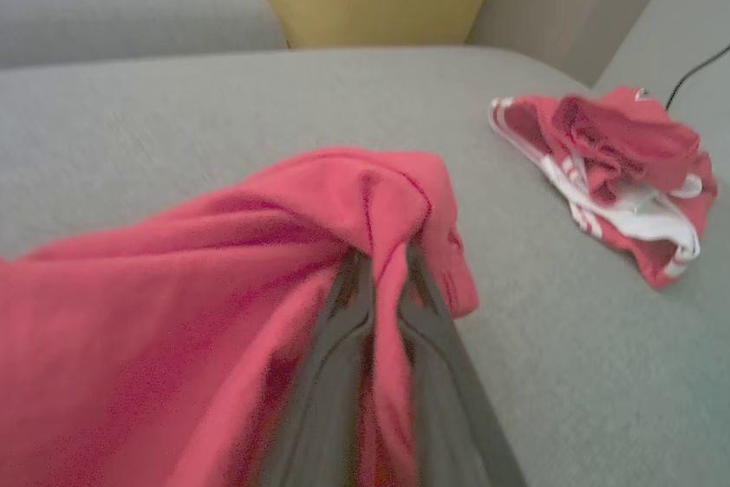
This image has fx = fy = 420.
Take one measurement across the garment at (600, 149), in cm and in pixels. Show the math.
True size ≈ 17.0 cm
Opposite edges: (533, 95), (703, 232)
Size in the image = √((703 − 533)² + (232 − 95)²) = 218 px
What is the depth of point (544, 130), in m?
0.303
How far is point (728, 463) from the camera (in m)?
0.201
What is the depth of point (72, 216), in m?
0.174
